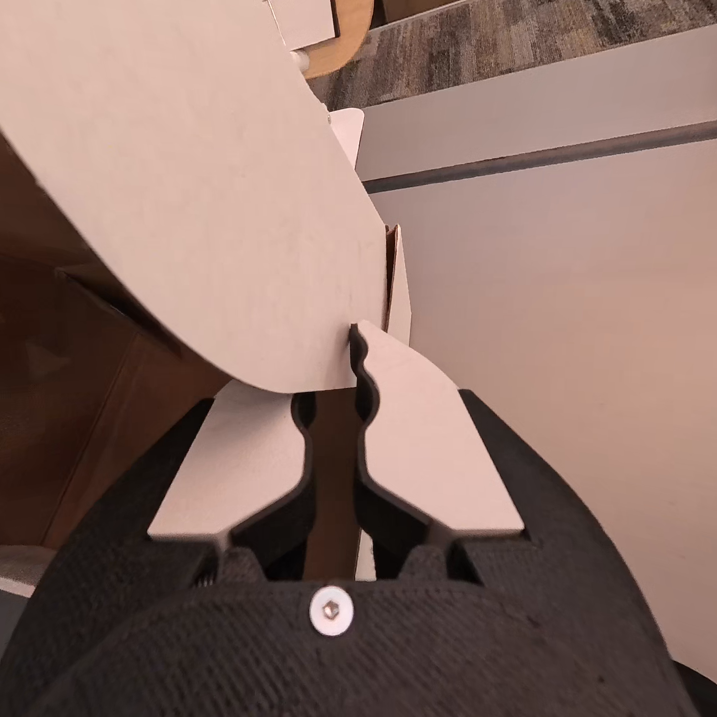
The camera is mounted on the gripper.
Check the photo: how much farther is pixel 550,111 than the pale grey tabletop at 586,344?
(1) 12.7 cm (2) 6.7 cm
(1) 12.7 cm
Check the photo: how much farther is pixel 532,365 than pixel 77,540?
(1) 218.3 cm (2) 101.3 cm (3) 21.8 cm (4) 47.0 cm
(3) 21.8 cm
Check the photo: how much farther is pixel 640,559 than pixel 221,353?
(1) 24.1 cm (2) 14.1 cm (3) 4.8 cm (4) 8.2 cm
(2) 14.1 cm
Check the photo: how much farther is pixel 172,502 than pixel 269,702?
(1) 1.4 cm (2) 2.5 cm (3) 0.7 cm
(2) 2.5 cm
